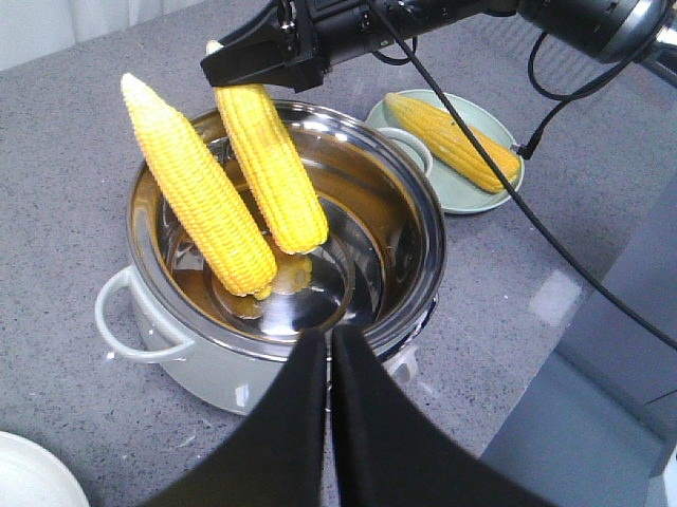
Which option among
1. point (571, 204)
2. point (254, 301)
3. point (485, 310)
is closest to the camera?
point (254, 301)

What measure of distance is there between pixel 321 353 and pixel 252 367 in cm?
24.5

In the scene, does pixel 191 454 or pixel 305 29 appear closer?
pixel 305 29

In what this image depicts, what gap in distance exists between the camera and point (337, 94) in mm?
673

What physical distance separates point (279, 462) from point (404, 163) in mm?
388

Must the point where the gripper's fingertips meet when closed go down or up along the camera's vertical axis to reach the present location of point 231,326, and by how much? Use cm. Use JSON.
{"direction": "down", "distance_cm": 3.0}

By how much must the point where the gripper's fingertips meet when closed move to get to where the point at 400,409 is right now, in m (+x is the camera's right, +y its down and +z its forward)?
(0.011, -0.002, -0.039)

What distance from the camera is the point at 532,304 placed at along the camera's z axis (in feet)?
1.756

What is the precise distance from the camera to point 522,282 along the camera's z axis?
0.549 m

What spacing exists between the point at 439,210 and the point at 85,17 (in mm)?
503

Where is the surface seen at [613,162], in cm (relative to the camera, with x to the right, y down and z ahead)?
(37.9, -9.0, 69.4)

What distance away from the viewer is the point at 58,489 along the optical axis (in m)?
0.352

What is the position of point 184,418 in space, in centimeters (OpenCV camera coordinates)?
(-11.1, 14.8, 40.7)

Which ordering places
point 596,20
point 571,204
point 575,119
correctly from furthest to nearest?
point 575,119, point 571,204, point 596,20

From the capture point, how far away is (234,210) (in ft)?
1.285

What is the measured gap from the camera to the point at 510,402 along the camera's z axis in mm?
470

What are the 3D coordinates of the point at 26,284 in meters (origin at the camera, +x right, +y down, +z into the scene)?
(-0.256, 0.047, 0.447)

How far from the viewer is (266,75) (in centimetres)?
34.2

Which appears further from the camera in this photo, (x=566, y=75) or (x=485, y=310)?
(x=566, y=75)

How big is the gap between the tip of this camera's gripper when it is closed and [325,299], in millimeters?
342

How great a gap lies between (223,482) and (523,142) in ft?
2.289

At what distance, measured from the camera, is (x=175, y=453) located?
1.288ft

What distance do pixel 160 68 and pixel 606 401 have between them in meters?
1.352

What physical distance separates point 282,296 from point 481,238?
248 mm

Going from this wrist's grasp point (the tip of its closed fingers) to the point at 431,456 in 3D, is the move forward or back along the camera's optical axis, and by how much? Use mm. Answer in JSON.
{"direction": "back", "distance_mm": 52}

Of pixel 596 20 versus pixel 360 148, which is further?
pixel 360 148

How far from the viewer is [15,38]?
57.3cm
